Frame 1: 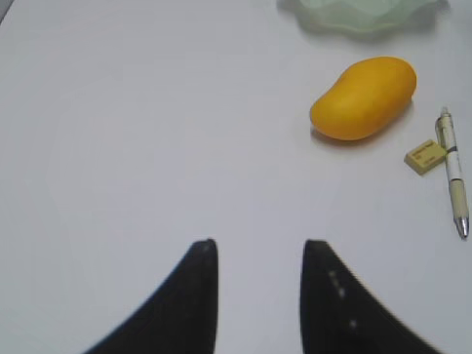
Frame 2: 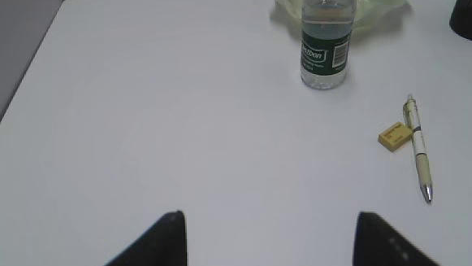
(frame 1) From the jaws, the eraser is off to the right as seen in the photo.
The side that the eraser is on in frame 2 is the right.
